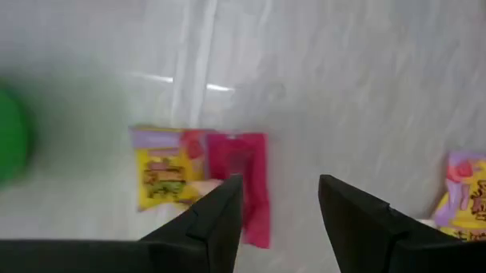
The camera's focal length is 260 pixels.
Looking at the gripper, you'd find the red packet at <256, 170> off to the left in this shot.
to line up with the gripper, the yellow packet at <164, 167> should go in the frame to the right.
